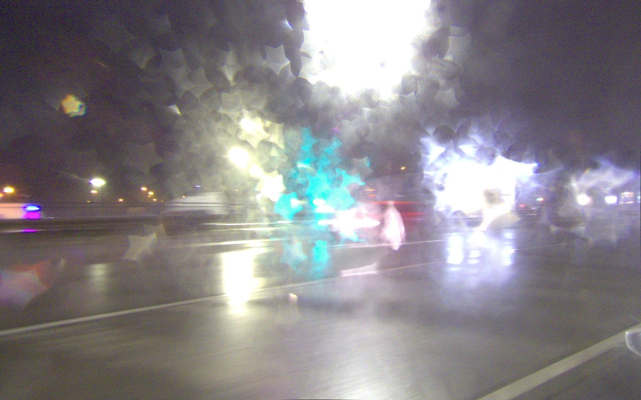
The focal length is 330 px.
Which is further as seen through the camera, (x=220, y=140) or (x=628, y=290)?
(x=220, y=140)

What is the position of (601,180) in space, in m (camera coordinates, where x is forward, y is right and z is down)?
(32.10, 27.21, -2.04)

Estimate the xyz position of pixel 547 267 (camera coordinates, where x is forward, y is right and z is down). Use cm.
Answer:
(725, 495, 137)

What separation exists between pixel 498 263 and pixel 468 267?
107cm

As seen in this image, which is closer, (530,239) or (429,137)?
(530,239)

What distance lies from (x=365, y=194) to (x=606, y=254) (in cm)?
3143

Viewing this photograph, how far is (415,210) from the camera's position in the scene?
512 inches

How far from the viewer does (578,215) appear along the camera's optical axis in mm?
26123

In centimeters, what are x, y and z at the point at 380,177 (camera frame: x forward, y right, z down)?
(3913, 679, -281)

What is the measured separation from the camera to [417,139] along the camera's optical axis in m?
19.8

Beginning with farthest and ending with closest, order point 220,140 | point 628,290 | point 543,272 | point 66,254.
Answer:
1. point 220,140
2. point 66,254
3. point 543,272
4. point 628,290

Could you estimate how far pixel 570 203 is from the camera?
32.8 meters

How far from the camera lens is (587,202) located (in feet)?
110

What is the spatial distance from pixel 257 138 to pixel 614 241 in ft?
45.9

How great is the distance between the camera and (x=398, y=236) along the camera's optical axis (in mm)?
12567

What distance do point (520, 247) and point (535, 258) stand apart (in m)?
2.13

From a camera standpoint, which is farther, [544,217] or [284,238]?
[544,217]

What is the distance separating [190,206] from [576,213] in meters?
29.4

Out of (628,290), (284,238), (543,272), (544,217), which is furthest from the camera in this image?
(544,217)

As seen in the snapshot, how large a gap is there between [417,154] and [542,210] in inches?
559

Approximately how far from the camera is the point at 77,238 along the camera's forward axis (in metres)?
10.5

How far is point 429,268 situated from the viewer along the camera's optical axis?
7.00 m

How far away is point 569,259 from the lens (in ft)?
26.5
